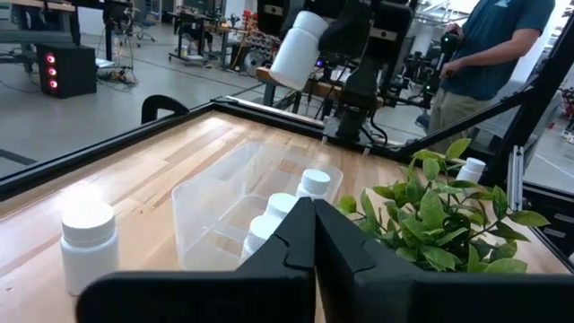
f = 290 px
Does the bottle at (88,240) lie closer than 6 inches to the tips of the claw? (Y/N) N.
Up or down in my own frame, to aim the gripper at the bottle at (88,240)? Down.
